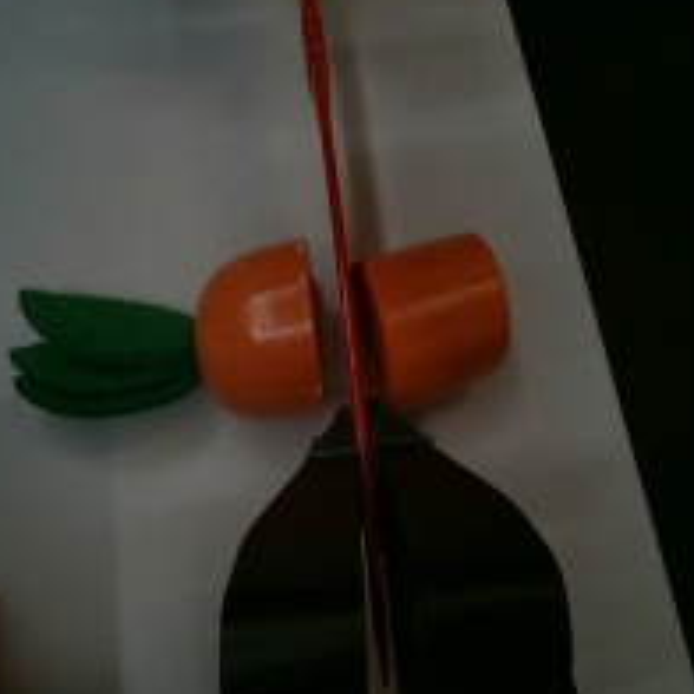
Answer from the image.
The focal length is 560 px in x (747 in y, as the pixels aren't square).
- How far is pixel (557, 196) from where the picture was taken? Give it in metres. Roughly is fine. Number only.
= 0.18
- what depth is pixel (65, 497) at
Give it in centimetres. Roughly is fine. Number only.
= 15
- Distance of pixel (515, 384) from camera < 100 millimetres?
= No
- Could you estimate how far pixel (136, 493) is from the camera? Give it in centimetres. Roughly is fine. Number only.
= 15
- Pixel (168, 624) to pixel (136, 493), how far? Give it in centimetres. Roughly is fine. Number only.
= 3
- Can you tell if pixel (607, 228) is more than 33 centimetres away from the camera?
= No
